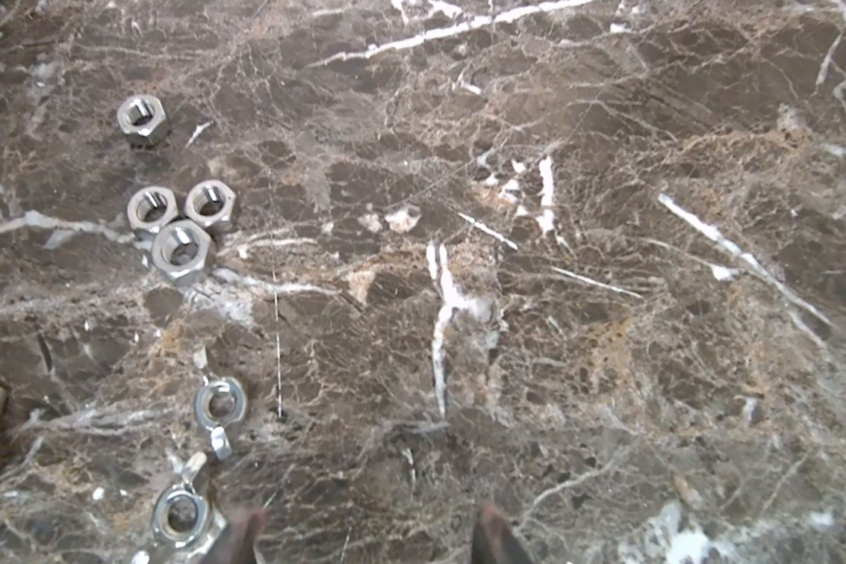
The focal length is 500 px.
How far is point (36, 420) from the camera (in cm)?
19.6
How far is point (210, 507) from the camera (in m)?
0.184
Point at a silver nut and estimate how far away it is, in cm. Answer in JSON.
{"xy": [142, 118], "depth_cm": 25.3}
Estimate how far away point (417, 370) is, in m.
0.206
